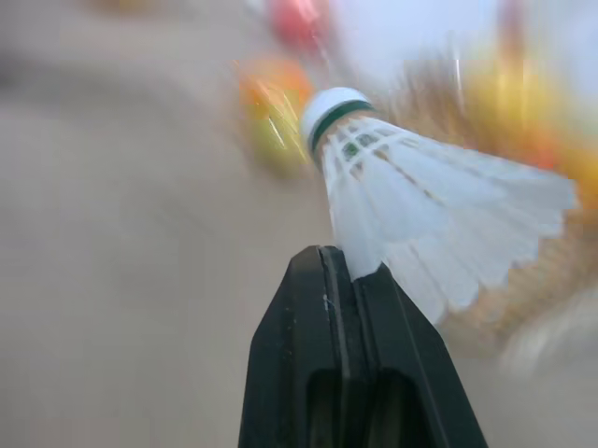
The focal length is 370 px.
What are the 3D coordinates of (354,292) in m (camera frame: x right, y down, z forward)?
(0.010, 0.013, 0.069)

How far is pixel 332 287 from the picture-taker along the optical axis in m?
0.069

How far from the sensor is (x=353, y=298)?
2.67 inches

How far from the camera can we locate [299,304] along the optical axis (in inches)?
2.56

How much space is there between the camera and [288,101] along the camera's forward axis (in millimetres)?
276

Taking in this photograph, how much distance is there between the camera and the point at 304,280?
0.070 meters

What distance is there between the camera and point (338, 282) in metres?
0.071

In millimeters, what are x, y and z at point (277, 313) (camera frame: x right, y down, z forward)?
(-4, 16, 68)

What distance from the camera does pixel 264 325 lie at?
66 millimetres

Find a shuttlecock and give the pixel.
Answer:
(421, 219)

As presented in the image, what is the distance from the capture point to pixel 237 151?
28.8cm
